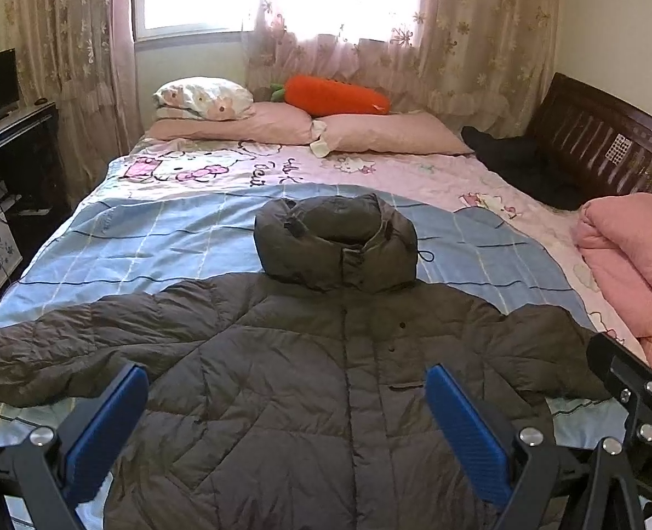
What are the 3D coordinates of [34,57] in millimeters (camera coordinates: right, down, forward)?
(-1526, -1160, 1022)

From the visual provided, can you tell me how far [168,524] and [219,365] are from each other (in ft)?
0.767

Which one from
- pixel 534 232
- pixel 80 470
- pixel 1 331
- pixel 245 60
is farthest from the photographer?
pixel 245 60

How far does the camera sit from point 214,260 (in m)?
0.654

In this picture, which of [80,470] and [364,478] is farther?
[364,478]

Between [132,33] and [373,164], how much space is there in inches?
53.11

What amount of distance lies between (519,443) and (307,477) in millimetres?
337

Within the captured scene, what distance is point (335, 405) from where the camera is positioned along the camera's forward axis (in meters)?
0.428

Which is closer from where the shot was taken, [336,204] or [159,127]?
[336,204]

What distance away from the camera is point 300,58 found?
4.458 ft

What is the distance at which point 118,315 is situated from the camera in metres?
0.453

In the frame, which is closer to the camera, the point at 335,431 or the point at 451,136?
the point at 335,431

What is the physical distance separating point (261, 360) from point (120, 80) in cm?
160.1

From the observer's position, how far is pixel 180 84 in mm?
1139

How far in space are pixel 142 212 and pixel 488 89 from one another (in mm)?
1714

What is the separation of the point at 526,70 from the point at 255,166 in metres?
1.589

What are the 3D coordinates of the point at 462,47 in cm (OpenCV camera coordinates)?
(72.4, -108.6, 133.7)

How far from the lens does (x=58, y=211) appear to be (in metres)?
1.486

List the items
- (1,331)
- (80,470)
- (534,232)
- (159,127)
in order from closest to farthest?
1. (80,470)
2. (1,331)
3. (534,232)
4. (159,127)

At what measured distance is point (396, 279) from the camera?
0.614 m

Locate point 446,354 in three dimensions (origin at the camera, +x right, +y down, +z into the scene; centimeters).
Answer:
(20.0, 14.4, 51.5)

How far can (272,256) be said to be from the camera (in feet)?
1.960

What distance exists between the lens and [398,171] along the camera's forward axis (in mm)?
1131
